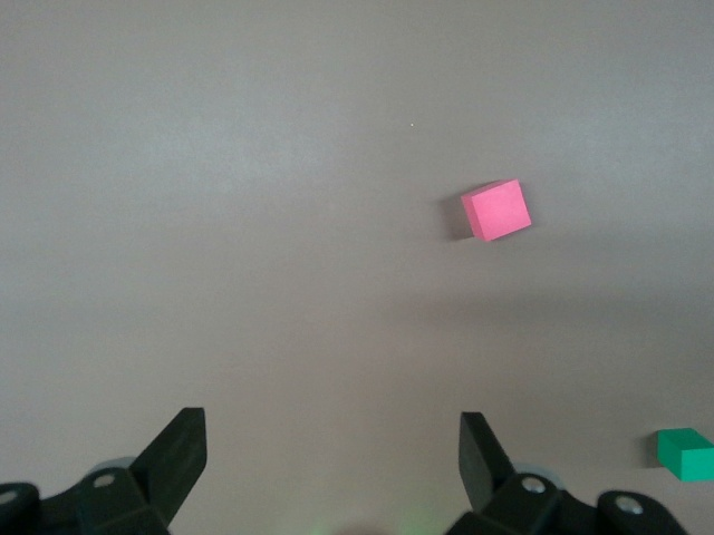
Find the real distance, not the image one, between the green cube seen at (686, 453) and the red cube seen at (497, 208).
Around 43.8 cm.
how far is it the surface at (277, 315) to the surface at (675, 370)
Around 57.9 cm.
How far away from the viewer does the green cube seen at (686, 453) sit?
Around 59.1 cm.
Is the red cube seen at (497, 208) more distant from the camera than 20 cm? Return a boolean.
True
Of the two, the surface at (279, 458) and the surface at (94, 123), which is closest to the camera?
The surface at (94, 123).
